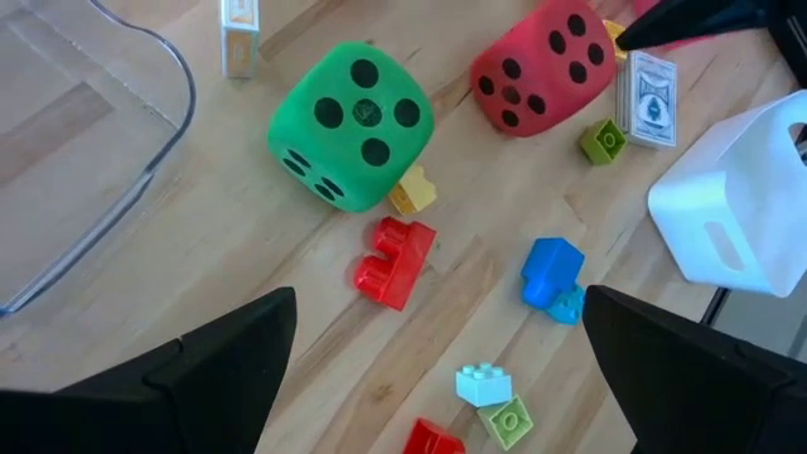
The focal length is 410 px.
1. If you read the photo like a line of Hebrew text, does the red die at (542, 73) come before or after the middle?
before
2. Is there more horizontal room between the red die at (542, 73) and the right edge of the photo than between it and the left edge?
no
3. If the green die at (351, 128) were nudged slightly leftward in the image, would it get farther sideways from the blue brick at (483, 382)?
yes
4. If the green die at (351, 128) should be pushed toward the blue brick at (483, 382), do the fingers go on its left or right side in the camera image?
left
